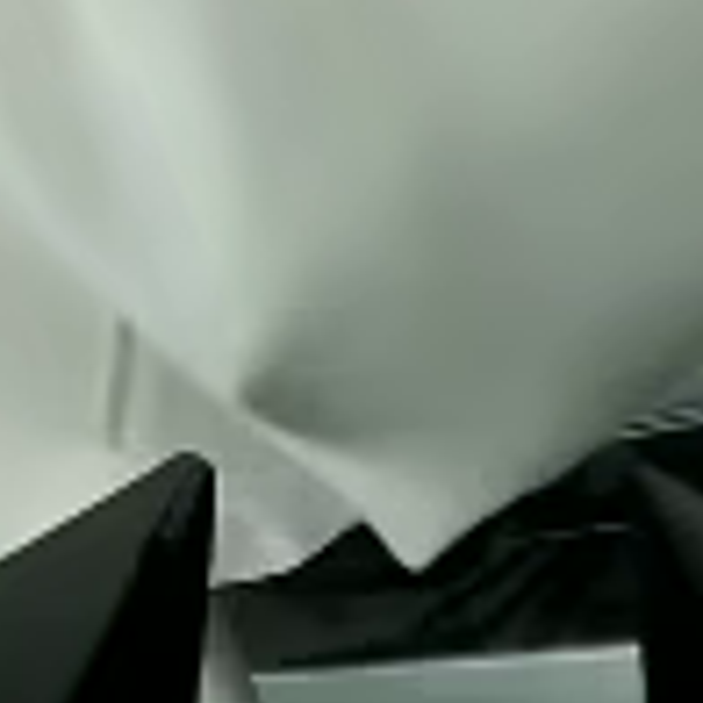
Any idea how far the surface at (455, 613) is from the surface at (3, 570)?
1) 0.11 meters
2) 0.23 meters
1) 0.11 meters
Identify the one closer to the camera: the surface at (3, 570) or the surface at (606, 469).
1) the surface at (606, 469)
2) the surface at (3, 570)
2) the surface at (3, 570)
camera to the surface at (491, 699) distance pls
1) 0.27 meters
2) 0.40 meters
1) 0.27 meters
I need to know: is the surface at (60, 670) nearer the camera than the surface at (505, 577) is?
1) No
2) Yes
2) Yes
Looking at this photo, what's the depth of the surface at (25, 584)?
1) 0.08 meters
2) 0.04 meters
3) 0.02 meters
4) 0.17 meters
4) 0.17 meters
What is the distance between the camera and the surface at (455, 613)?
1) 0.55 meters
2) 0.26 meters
2) 0.26 meters
